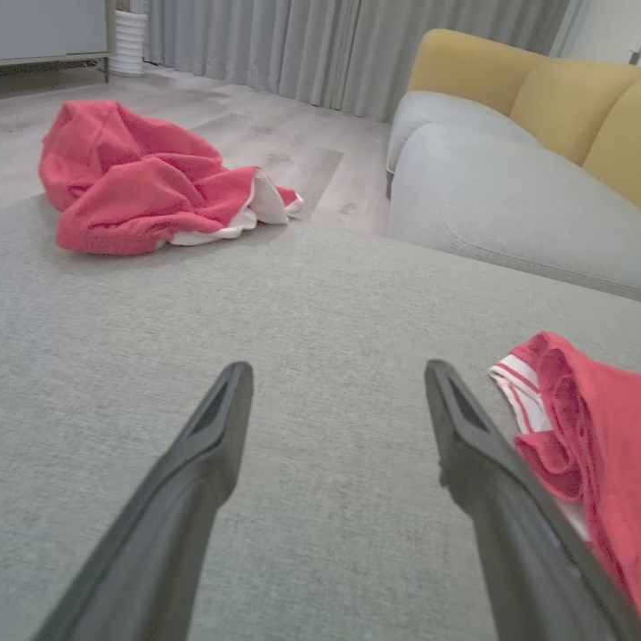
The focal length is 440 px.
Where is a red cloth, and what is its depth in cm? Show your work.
Pixel: (141, 185)
Edge pixels: (41, 177), (265, 177)
Apparent size = 265 − 41 = 224 px
Physical size ≈ 16.3 cm
Distance from the camera = focal length × physical size / apparent size = 440 × 16.3 / 224 = 32.0 cm
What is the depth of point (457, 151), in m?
1.04
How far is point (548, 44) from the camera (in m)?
3.08
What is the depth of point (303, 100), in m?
3.46
